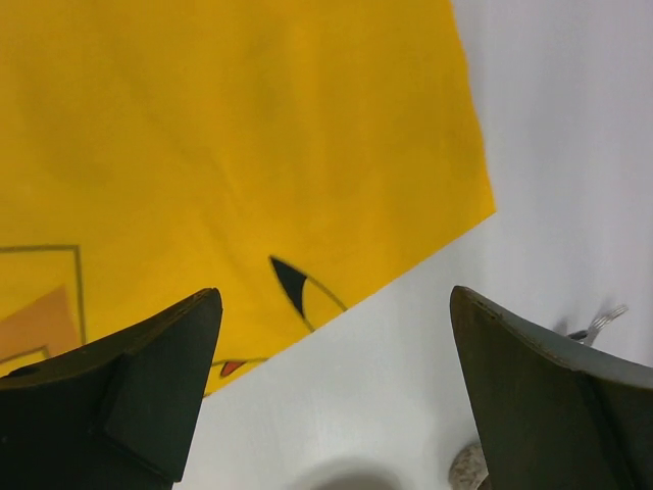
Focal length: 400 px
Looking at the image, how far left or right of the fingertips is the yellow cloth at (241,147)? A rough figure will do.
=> left: 64mm
